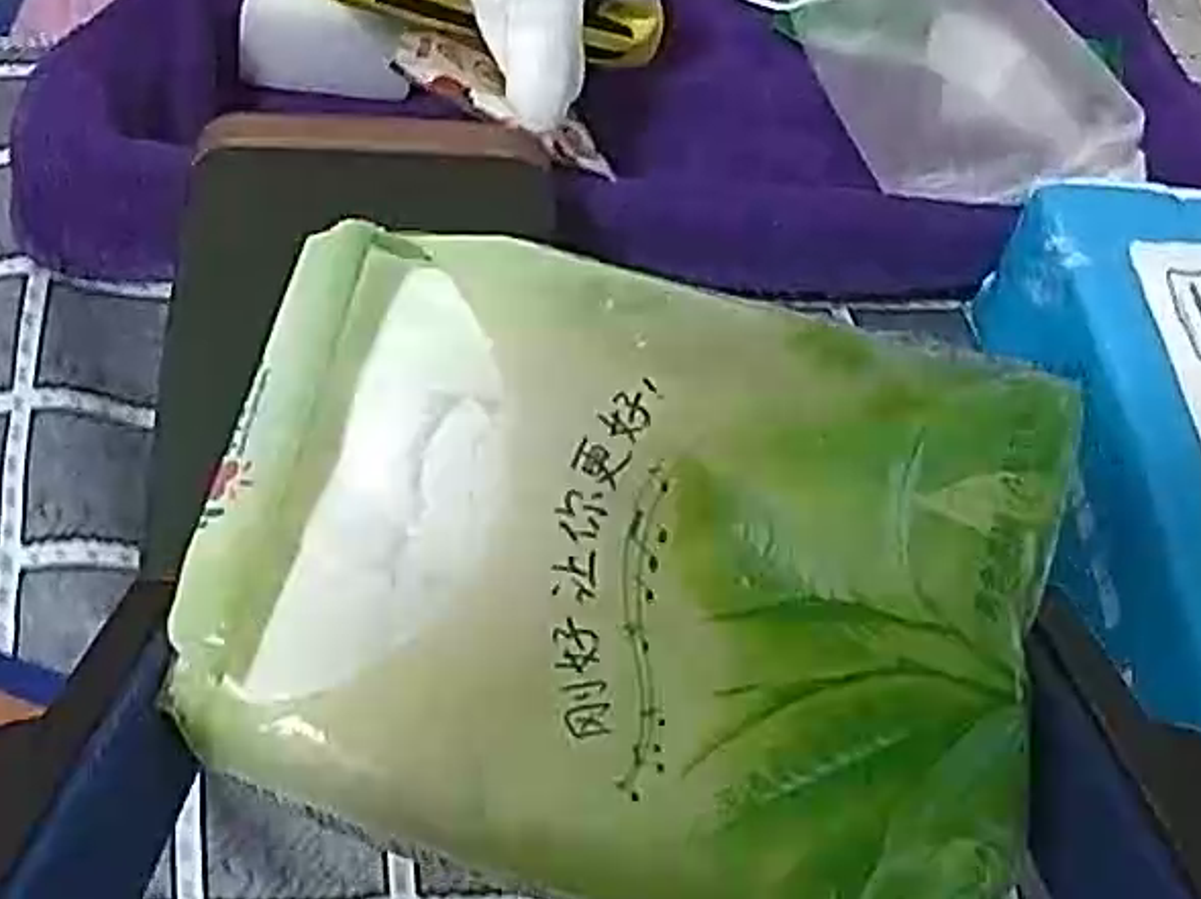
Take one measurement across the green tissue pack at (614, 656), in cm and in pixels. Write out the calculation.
Real size ~ 5.4 cm
Edges: (554, 896), (705, 294)
Size in the image = sqrt((705 - 554)**2 + (896 - 294)**2) = 621 px
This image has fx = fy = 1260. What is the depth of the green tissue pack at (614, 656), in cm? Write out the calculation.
Depth = focal length * real size / size in the image = 1260 * 5.4 / 621 = 11.0 cm
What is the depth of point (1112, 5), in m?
0.419
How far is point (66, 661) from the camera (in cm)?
23.7
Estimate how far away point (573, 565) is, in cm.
10.2
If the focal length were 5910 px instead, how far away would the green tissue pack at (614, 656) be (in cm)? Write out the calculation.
Depth = focal length * real size / size in the image = 5910 * 5.4 / 621 = 51.4 cm
